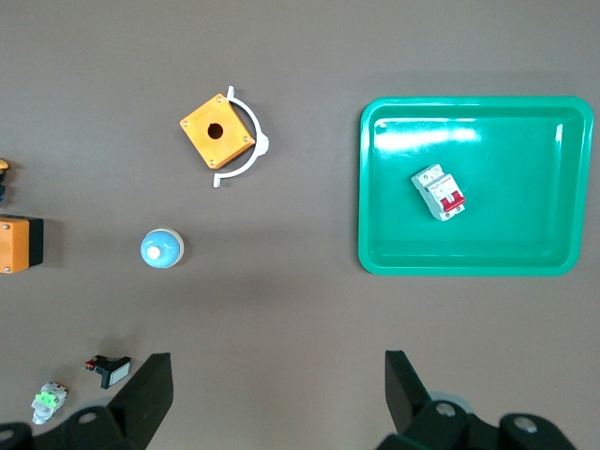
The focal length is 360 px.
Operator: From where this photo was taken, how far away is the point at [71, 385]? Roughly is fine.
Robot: 629 mm
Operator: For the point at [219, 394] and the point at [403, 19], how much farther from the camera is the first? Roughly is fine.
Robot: 96 mm
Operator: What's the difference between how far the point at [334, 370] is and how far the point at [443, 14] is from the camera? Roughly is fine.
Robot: 85 mm
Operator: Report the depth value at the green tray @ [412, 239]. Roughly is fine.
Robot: 569 mm
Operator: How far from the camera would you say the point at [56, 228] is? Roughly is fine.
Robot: 589 mm
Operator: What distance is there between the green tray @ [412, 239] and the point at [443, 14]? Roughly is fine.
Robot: 333 mm
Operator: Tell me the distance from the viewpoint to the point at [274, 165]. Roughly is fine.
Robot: 562 mm
